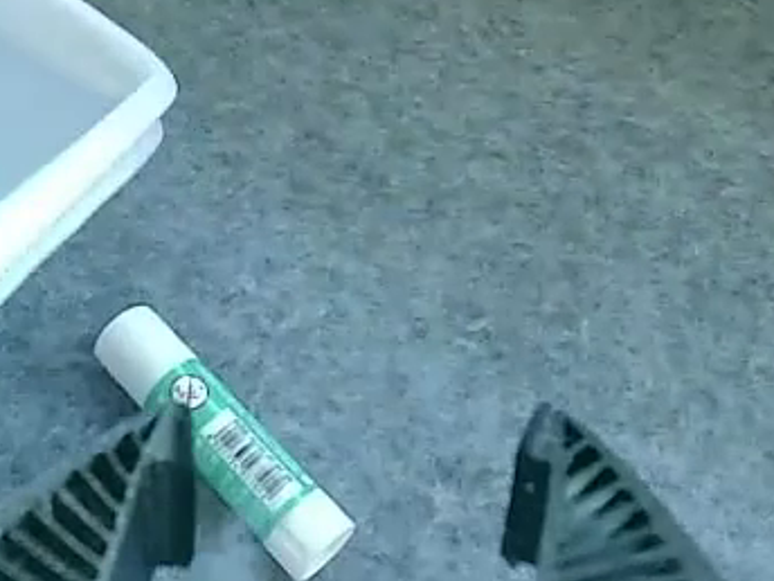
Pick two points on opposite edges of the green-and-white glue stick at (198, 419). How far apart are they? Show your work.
Actual size ≈ 8.3 cm
Opposite edges: (109, 326), (331, 558)
Size in pixels = √((331 - 109)² + (558 - 326)²) = 321 px
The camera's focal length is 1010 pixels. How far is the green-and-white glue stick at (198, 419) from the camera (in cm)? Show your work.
Distance from the camera = focal length × actual size / size in pixels = 1010 × 8.3 / 321 = 26.1 cm
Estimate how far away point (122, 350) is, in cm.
26.7
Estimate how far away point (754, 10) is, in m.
0.39
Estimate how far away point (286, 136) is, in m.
0.34
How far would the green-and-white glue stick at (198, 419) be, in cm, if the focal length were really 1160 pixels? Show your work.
Distance from the camera = focal length × actual size / size in pixels = 1160 × 8.3 / 321 = 30.0 cm
